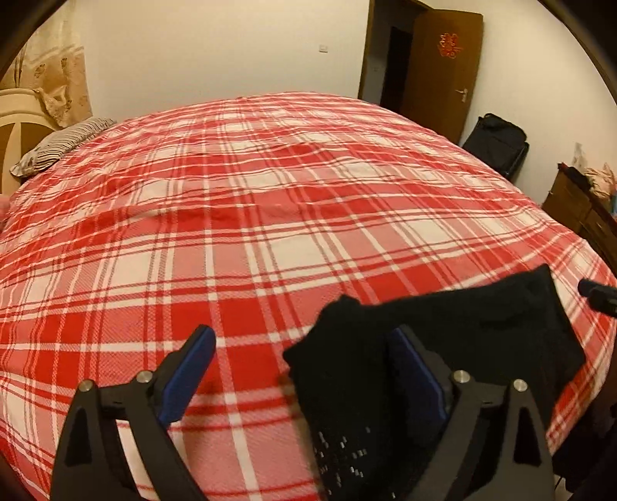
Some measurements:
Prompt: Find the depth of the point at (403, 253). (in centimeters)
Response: about 23.0 cm

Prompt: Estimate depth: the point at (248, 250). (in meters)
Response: about 0.221 m

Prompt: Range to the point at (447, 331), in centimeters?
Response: about 12.3 cm

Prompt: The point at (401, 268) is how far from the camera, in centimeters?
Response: about 21.7 cm

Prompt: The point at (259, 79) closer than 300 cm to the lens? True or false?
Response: true

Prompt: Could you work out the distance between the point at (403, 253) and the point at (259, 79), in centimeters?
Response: about 217.1 cm

